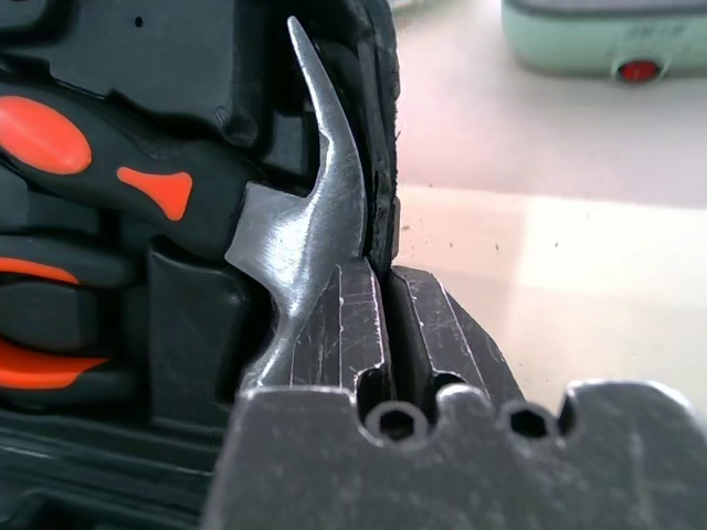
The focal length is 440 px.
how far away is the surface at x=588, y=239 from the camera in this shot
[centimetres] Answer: about 20.2 cm
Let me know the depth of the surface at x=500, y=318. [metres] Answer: about 0.181 m
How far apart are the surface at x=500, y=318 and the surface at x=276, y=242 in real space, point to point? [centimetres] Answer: about 12.0 cm
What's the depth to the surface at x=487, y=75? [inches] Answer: about 12.2 in
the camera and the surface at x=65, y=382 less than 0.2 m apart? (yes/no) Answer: yes
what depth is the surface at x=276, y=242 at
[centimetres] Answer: about 9.4 cm
